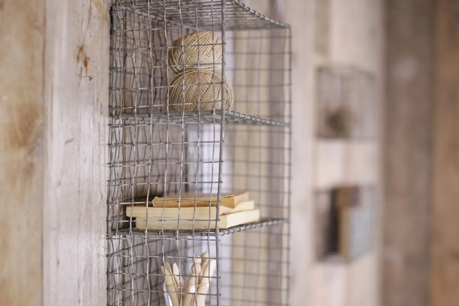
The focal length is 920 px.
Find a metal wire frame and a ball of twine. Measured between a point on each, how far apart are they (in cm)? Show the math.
Metal wire frame: at (196, 169), depth ≈ 127.4 cm
Ball of twine: at (199, 91), depth ≈ 116.7 cm
Difference in the image plane ≈ 9.8 cm
Depth difference = 127.4 - 116.7 = 10.7 cm
Straight-line distance = √(difference in the image plane² + depth difference²) = √(9.8² + 10.7²) = 14.5 cm
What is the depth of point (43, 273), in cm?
109.0
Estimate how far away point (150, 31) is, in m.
1.269
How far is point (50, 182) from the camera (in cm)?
109.7
